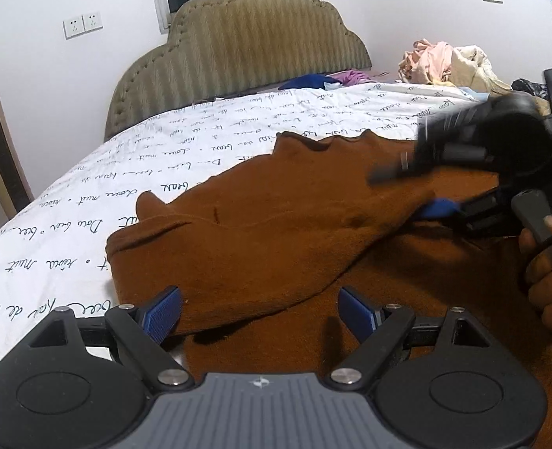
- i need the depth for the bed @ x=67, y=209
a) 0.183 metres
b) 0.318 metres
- b
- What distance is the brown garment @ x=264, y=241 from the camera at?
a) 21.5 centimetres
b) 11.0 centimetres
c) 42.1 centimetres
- a
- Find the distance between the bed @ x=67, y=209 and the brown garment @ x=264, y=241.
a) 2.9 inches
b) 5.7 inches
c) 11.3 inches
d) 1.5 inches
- c
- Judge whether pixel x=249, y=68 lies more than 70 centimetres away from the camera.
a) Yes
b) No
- a
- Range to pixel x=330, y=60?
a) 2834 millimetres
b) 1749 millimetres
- b
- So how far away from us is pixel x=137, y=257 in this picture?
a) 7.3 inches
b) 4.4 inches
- a
